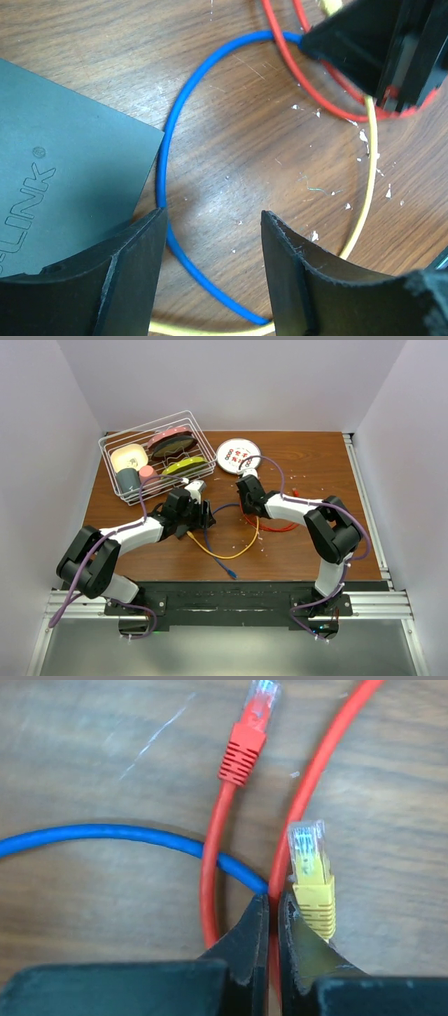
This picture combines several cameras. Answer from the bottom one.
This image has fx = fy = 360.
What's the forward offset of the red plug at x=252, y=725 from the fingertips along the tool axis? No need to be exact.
5 cm
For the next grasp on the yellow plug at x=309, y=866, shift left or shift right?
right
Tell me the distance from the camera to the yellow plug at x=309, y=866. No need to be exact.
13 cm
